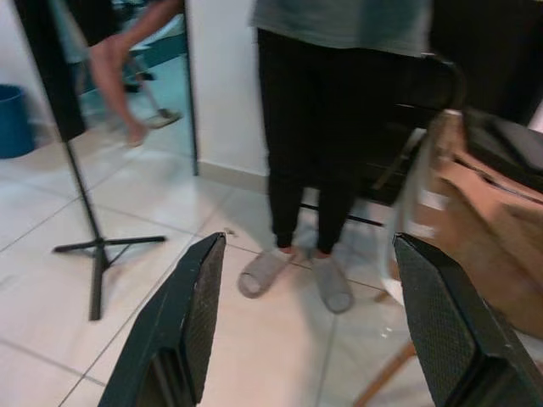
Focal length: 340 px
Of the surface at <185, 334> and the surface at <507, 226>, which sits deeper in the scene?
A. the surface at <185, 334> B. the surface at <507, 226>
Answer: B
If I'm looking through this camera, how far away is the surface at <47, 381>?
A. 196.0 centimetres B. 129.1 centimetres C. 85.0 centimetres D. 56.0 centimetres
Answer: C
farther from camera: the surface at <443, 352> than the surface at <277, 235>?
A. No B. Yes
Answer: A
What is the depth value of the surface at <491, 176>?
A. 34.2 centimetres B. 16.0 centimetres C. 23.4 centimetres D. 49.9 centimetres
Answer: D
